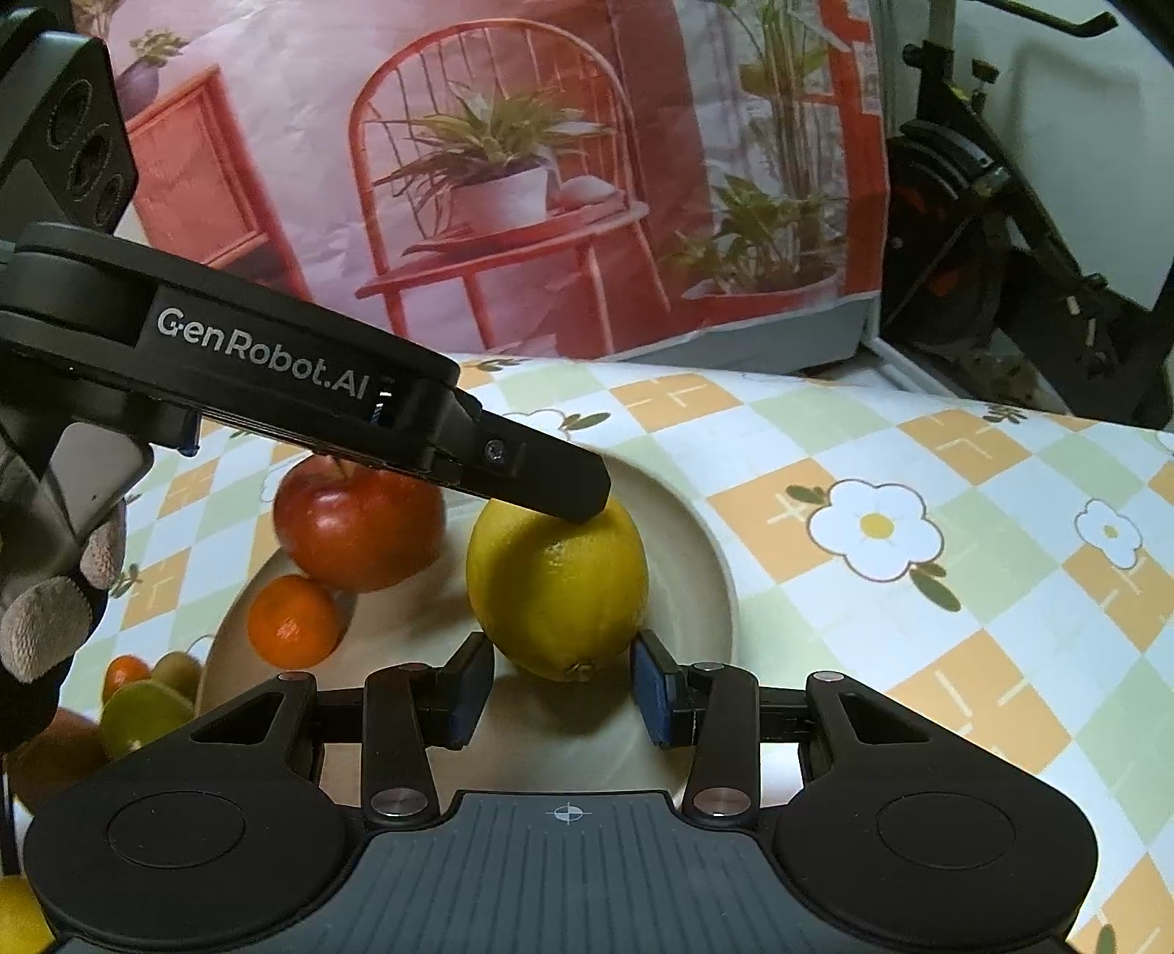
Prompt: Counting the mandarin @ <294, 621> and the lemon, how many lie further left in the image than the lemon: none or one?
Response: One.

Prompt: Suppose the image is rotated so its right edge becomes the top edge. Would the mandarin @ <294, 621> be below or above the lemon?
Response: Below.

Prompt: To slide the red apple toward the centre of the photo, which side of it should you push on, right or left?
Response: Left.

